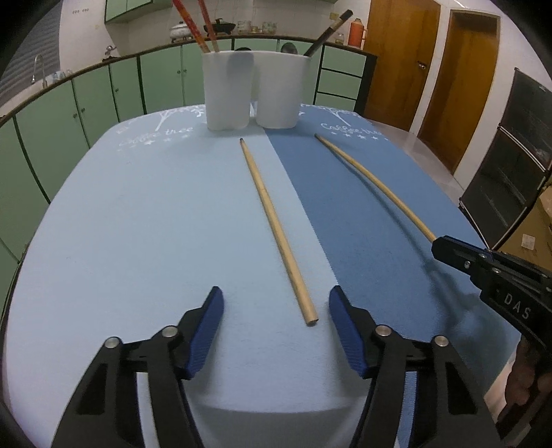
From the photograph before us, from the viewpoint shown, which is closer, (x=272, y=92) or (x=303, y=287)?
(x=303, y=287)

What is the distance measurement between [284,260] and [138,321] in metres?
0.108

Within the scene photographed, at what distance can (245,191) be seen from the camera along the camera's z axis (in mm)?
191

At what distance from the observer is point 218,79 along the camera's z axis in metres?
0.219

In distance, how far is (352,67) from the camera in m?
1.286

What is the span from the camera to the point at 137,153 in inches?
9.11

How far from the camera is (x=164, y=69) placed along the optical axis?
4.209 feet

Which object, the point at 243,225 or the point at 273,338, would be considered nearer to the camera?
the point at 273,338

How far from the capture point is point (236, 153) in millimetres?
237

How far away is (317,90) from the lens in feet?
4.931

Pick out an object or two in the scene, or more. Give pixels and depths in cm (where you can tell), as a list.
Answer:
- dark glass-front cabinet (518, 155)
- light blue mat (137, 224): 15.5 cm
- white double holder (251, 92): 25.7 cm

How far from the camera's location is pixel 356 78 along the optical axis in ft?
4.459

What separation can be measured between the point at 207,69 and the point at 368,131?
1.003ft

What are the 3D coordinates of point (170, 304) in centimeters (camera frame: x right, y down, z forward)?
(-6.6, 4.4, 11.6)

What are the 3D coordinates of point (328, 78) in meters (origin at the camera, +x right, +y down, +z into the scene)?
(0.446, -1.329, 1.400)

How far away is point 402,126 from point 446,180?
1152mm

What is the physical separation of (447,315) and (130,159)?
15.33 inches

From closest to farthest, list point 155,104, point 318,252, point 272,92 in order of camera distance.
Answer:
point 318,252
point 272,92
point 155,104
